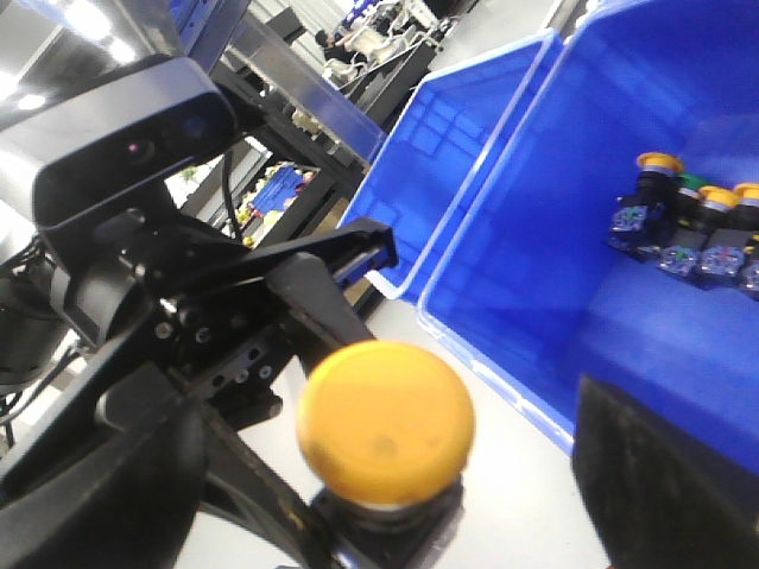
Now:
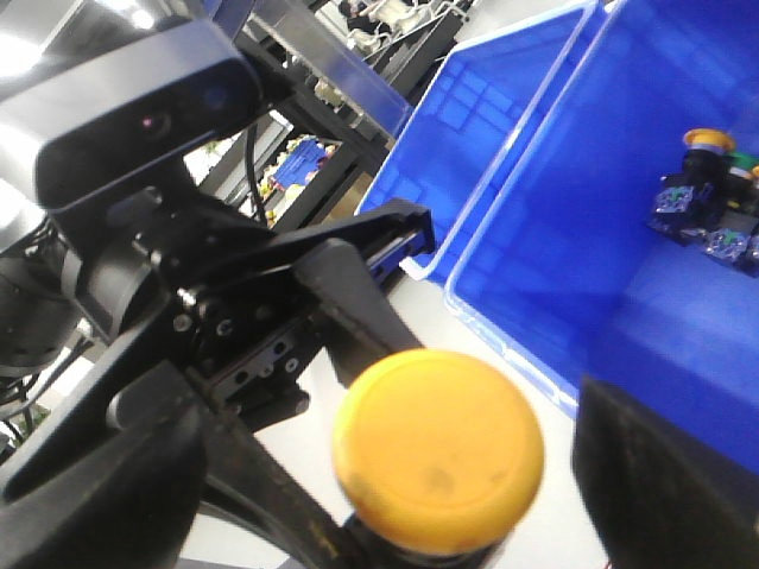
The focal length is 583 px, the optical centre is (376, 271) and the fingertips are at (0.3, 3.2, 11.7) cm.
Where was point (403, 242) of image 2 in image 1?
[367, 257]
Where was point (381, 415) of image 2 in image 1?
[337, 393]
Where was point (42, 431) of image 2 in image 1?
[33, 431]
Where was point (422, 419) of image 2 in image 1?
[369, 395]
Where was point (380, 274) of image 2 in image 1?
[348, 288]
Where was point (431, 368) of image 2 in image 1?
[381, 356]
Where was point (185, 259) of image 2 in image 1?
[167, 271]
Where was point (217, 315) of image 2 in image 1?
[197, 321]
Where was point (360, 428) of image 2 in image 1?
[318, 404]
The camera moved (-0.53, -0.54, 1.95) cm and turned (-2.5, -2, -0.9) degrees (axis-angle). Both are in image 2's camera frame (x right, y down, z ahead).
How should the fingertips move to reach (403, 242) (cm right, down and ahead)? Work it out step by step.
Match in image 1: (367, 257)
Lens distortion: small
Corrected for the turn = (367, 257) rotated by (2.5, 2, 0.9) degrees = (388, 232)
Shift in x = 388 - 403 = -15 px
Pixels from centre = 388 - 376 = 12 px
Depth = (focal length · move right - pixels from centre · move ahead) / shift = (583 · (-0.53) - 12 · 1.95) / (-15) = (-308.99 - 23.4) / (-15) = -332.39 / (-15) = 22.2 cm
Right of the camera = (x - centre x) · depth / focal length = (403 - 376) · 22.2 / 583 = 1.0 cm
Down from the camera = (y - centre y) · depth / focal length = (242 - 271) · 22.2 / 583 = -1.1 cm
From the fingertips = (right, down, depth) - fingertips = (1.0, -1.1, 22.2) - (0.3, 3.2, 11.7) = (0.7, -4.3, 10.5) cm
Would closing now pinch that exact spot? no
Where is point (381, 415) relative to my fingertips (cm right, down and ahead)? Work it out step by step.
Match in image 1: (337, 393)
Lens distortion: small
Corrected for the turn = (337, 393) rotated by (2.5, 2, 0.9) degrees = (356, 366)
Shift in y = 366 - 415 = -49 px
Pixels from centre = 366 - 271 = 95 px
Depth = (focal length · move down - pixels from centre · move ahead) / shift = (583 · (-0.54) - 95 · 1.95) / (-49) = (-314.82 - 185.25) / (-49) = -500.07 / (-49) = 10.2 cm
Right of the camera = (x - centre x) · depth / focal length = (381 - 376) · 10.2 / 583 = 0.1 cm
Down from the camera = (y - centre y) · depth / focal length = (415 - 271) · 10.2 / 583 = 2.5 cm
From the fingertips = (right, down, depth) - fingertips = (0.1, 2.5, 10.2) - (0.3, 3.2, 11.7) = (-0.2, -0.7, -1.5) cm
Would closing now pinch that exact spot? maybe
